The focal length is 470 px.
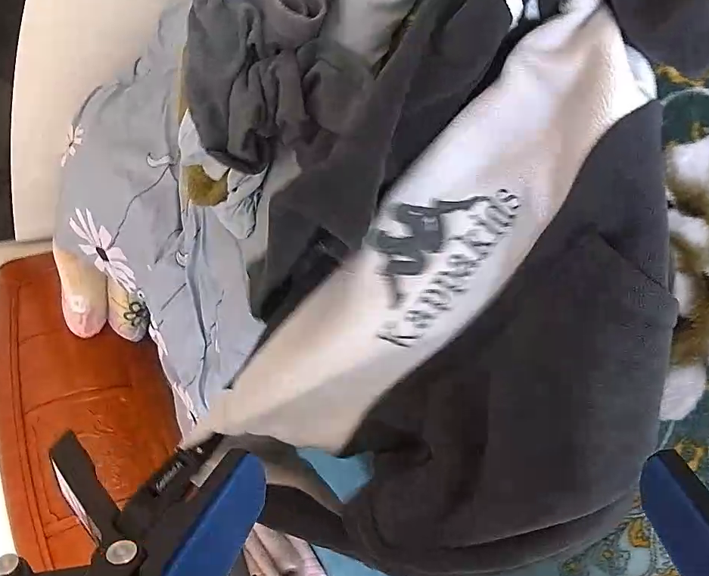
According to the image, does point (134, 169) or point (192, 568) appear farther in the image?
point (134, 169)

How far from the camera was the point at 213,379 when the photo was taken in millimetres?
760

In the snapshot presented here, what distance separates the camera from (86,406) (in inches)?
46.79

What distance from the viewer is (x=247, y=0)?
377mm

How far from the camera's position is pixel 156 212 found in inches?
36.68

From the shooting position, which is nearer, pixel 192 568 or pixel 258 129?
pixel 192 568

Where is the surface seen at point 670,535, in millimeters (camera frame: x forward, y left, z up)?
(76, -69, -57)

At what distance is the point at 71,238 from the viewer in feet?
3.424

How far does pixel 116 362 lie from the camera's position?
52.11 inches

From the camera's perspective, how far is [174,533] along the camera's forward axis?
0.079m

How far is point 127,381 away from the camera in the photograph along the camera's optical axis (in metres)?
1.300

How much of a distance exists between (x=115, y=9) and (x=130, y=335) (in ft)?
3.947

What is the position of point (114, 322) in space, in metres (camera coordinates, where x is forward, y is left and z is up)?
(1.363, 0.788, -0.095)

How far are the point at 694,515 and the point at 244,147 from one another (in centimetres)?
46.8

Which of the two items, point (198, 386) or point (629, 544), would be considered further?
point (198, 386)

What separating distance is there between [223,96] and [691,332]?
44.5 centimetres

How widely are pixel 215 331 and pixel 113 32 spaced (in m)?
1.442

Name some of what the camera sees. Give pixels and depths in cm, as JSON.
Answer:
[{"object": "crumpled grey garment", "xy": [263, 52], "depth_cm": 40.5}]
